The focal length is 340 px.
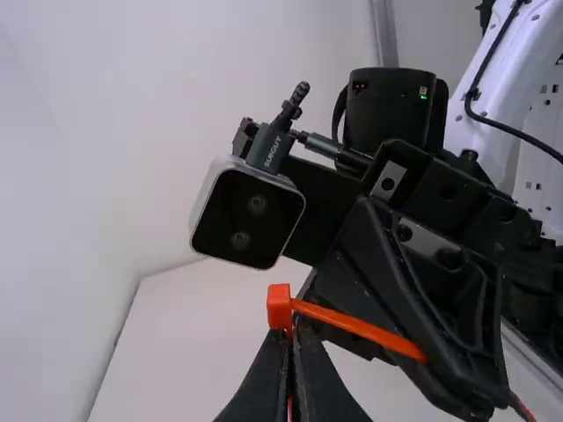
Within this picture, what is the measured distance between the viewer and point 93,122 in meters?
0.792

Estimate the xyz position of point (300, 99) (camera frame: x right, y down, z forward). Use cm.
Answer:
(0.5, -4.9, 14.6)

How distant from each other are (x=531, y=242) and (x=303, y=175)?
375 millimetres

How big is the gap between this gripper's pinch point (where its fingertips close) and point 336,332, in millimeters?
79

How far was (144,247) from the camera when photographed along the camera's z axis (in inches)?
37.23

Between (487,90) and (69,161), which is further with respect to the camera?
(69,161)

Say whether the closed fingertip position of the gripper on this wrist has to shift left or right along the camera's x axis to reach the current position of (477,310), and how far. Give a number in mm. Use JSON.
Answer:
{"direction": "right", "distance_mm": 61}

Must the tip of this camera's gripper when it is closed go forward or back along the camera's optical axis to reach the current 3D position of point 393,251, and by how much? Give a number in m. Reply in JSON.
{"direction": "forward", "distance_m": 0.023}

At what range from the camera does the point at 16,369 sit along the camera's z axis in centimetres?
49.0

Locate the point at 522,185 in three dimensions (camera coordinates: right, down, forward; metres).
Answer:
(0.272, -0.034, 0.396)

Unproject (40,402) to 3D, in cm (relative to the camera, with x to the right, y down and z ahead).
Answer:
(-37.4, 28.2, 51.2)

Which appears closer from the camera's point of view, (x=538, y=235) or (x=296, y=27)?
(x=538, y=235)

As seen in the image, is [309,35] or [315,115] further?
[315,115]

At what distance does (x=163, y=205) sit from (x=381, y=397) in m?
0.690

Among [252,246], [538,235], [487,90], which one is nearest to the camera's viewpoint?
[252,246]

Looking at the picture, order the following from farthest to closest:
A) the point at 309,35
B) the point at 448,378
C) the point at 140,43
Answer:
the point at 309,35
the point at 140,43
the point at 448,378

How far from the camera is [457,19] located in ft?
2.352

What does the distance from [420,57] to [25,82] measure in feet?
2.880

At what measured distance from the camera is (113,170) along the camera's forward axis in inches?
33.22

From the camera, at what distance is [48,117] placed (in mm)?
775

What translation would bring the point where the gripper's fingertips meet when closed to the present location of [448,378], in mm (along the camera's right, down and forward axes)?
(37, 5, -14)

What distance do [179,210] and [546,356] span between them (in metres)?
0.814

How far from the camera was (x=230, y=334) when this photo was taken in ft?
2.228

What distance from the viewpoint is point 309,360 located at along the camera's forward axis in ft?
0.228

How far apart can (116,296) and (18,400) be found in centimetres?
35.8

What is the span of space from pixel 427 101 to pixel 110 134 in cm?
79.4

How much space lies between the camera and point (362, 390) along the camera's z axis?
0.499 metres
